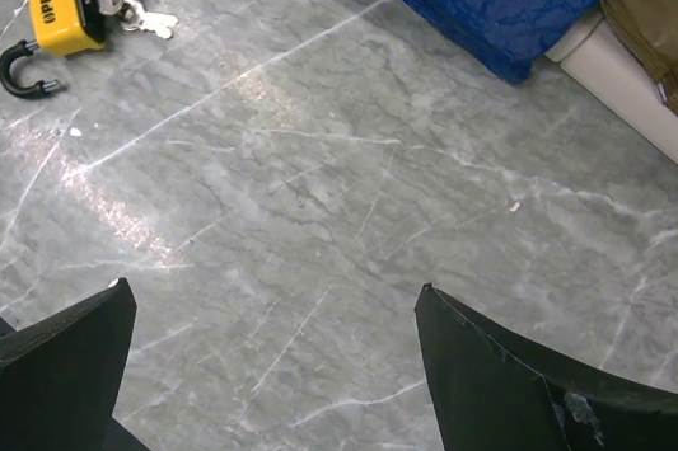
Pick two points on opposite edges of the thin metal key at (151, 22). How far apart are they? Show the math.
Actual size ≈ 3.7 cm
Endpoints: (122, 10), (172, 32)
Size in pixels = √((172 − 122)² + (32 − 10)²) = 55 px
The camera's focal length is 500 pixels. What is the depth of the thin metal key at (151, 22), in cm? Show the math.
Depth = focal length × actual size ÷ size in pixels = 500 × 3.7 ÷ 55 = 33.6 cm
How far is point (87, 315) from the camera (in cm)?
11.8
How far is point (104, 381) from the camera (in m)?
0.128
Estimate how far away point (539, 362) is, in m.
0.087
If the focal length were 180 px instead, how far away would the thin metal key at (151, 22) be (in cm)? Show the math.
Depth = focal length × actual size ÷ size in pixels = 180 × 3.7 ÷ 55 = 12.1 cm
